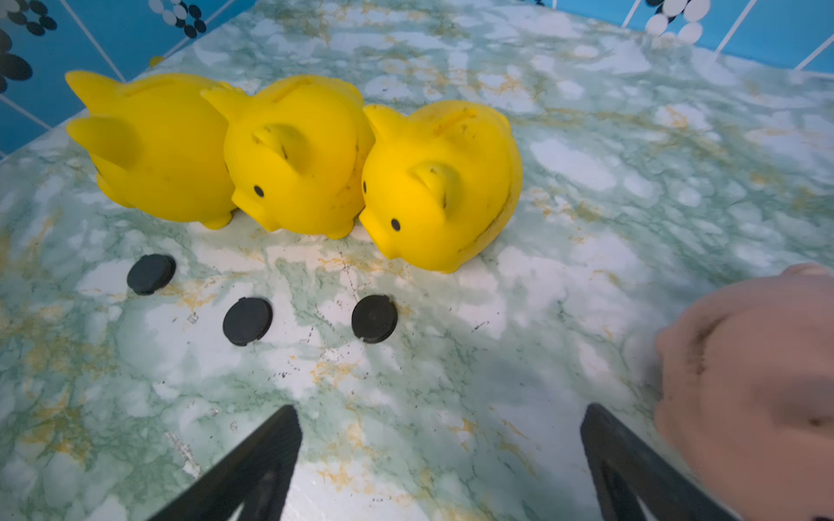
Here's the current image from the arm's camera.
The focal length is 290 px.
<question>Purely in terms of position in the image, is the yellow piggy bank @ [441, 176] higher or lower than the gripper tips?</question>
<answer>higher</answer>
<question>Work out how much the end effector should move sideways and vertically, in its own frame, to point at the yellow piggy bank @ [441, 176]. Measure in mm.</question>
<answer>3 mm right; 54 mm up</answer>
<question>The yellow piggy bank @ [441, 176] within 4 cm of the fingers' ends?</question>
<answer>no</answer>
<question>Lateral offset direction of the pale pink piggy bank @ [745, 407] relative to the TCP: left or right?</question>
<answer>right</answer>
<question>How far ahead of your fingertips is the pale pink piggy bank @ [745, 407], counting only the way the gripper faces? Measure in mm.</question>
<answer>roughly 22 mm</answer>
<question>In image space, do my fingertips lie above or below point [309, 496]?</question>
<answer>above</answer>
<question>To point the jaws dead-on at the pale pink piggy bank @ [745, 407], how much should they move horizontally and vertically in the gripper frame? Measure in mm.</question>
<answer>132 mm right; 22 mm down</answer>
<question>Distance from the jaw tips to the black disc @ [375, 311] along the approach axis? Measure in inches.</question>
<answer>roughly 4.7 in</answer>
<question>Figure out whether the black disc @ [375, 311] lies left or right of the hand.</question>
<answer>left</answer>
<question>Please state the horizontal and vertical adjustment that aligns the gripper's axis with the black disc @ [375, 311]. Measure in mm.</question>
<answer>46 mm left; 50 mm down</answer>
